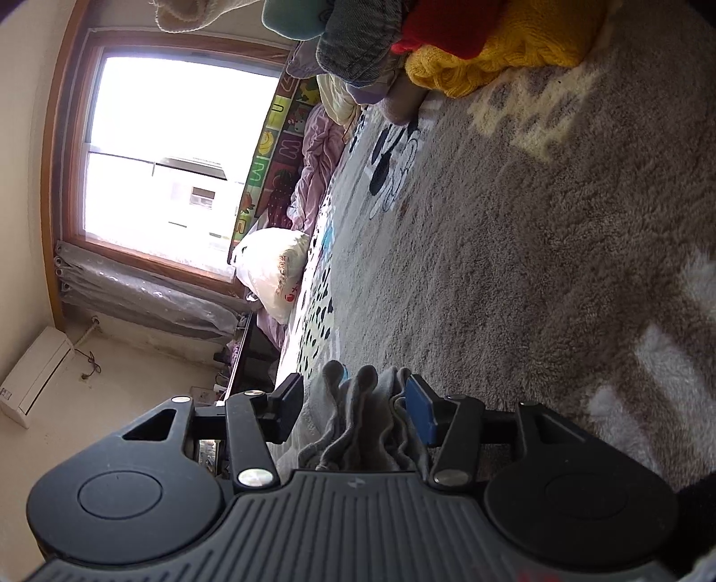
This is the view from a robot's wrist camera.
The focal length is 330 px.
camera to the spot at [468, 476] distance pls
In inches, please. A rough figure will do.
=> Approx. 2in.
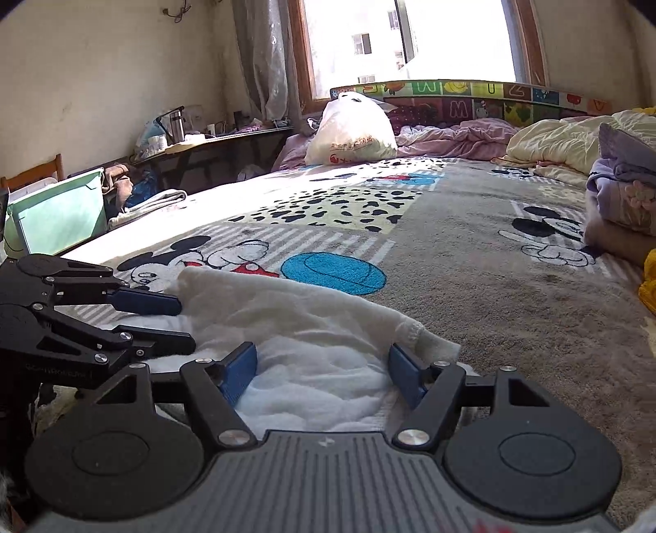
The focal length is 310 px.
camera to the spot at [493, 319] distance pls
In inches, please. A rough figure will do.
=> Approx. 8in.
